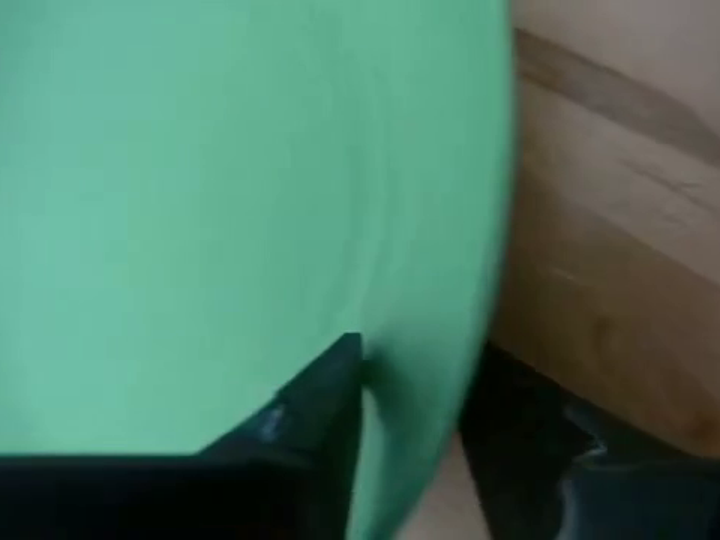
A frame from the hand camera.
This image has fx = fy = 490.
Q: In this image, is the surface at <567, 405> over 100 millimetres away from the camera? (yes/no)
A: No.
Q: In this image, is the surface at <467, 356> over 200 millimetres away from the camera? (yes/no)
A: No.
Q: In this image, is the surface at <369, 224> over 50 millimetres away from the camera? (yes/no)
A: Yes.
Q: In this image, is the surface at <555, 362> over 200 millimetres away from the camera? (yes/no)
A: No.
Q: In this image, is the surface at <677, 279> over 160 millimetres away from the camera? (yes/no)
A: No.
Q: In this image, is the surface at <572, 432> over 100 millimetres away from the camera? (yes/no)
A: No.
